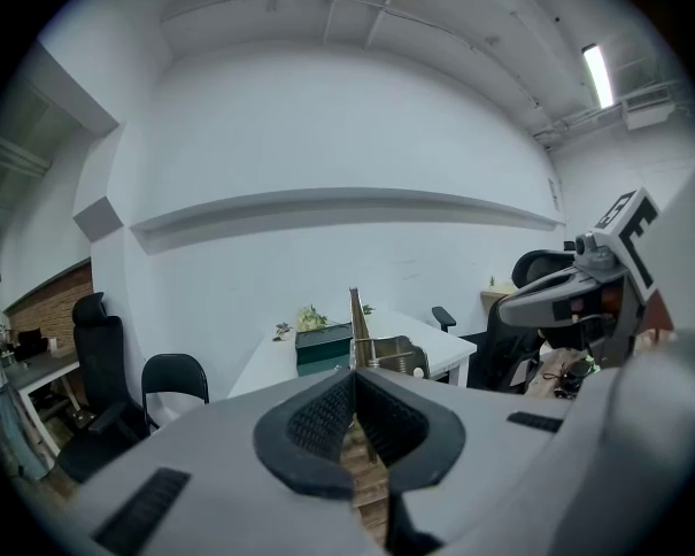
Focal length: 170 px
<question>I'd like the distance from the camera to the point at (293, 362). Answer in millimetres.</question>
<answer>577 millimetres</answer>
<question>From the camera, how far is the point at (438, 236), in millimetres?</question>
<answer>1138 millimetres</answer>
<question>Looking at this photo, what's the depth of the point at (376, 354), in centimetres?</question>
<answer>11.5 centimetres</answer>
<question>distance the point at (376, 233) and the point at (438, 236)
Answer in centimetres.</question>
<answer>48.8 centimetres</answer>
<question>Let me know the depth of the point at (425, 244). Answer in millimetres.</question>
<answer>1111 millimetres</answer>
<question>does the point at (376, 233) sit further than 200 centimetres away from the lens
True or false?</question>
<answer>False</answer>
